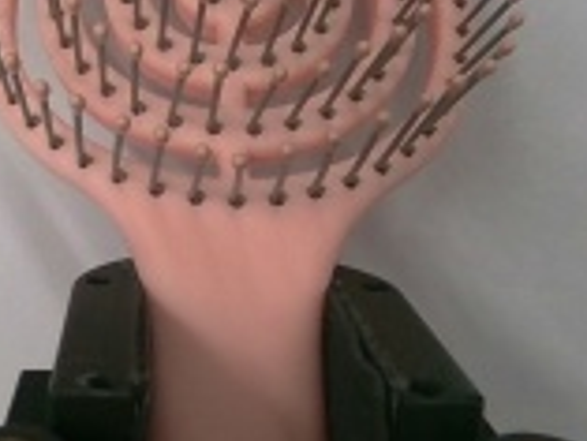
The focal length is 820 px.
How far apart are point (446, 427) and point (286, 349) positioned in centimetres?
2.0

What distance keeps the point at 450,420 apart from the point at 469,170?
0.243ft

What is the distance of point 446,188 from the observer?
13.9 centimetres

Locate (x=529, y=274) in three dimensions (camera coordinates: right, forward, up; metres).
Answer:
(0.037, 0.137, -0.009)

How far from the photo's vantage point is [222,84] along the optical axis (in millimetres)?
77

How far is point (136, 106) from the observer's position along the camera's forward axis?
0.075 m

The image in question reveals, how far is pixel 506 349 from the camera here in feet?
0.445

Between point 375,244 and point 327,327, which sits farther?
point 375,244

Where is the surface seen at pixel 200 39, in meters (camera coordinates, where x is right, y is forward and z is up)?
(-0.009, 0.076, 0.017)

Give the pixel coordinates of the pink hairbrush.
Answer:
(237, 24)

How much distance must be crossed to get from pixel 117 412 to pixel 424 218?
3.16 inches

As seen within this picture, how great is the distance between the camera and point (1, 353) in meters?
0.131

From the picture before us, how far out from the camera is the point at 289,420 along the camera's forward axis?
0.281ft

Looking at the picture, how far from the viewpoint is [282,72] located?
7.9cm

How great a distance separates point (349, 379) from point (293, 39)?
33 millimetres

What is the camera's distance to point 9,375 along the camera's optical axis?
5.14 inches
